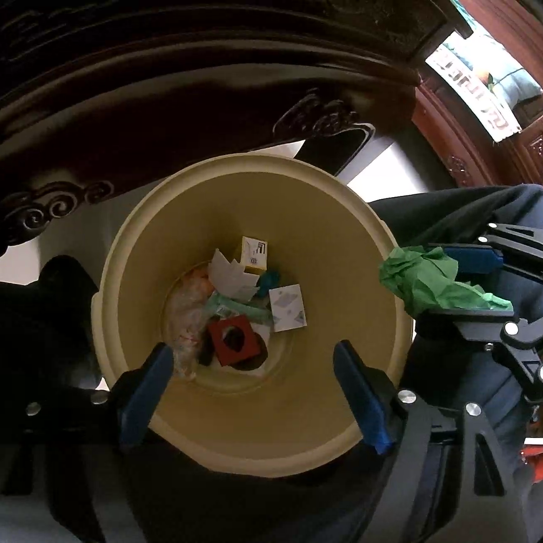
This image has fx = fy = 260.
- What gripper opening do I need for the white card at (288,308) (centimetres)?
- Around 5.3 cm.
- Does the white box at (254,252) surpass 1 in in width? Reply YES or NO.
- YES.
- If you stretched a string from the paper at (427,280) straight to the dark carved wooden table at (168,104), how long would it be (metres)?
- Around 0.193 m.
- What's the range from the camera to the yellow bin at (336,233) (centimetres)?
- Around 29.0 cm.
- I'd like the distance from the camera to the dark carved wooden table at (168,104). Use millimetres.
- Around 142 mm.
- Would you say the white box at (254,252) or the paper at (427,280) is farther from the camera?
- The white box.
